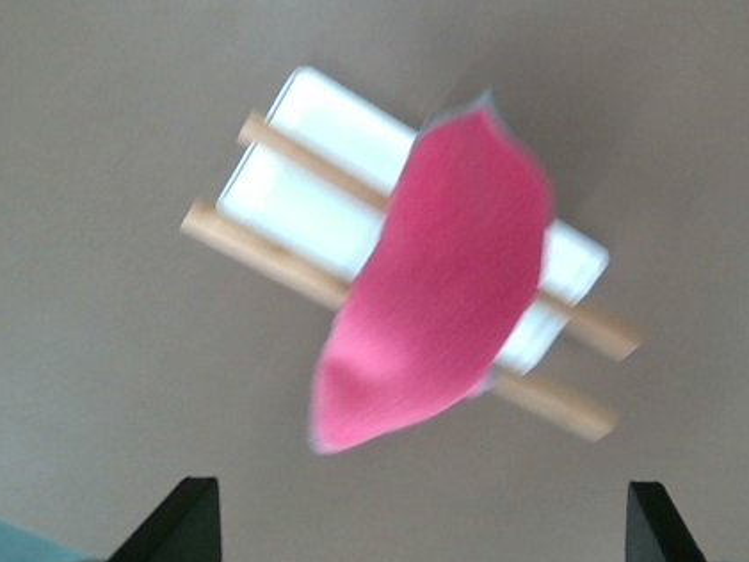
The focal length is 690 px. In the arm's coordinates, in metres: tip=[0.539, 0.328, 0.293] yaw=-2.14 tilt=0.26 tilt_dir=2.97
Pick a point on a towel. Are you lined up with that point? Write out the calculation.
Towel: pixel (440, 296)
Going straight down, the gripper lands at: (412, 264)
Offset right in the picture: about 0.011 m
Offset up in the picture: about -0.013 m
Picture right, in the arm's axes = (cos(yaw), sin(yaw)) = (cos(-2.14), sin(-2.14)) = (-0.539, -0.842)
Picture up, in the arm's axes = (-sin(yaw), cos(yaw)) = (0.842, -0.539)
Move = offset right * picture right + offset up * picture up = 0.011 * (-0.539, -0.842) + (-0.013) * (0.842, -0.539) = (-0.017, -0.002) m
Target = tip + move = (0.539, 0.328) + (-0.017, -0.002) = (0.522, 0.326) m
Length of the move = sqrt((-0.017)^2 + (-0.002)^2) = 0.017 m
Lined up (within 0.02 m)? 0.017 < 0.02, so yes
